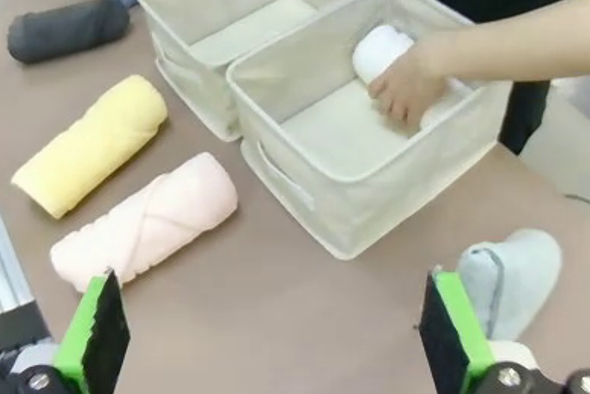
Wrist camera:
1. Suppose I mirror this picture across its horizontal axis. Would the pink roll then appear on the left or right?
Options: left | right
left
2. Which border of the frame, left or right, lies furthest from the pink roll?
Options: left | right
right
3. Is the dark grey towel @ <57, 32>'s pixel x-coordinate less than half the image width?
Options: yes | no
yes
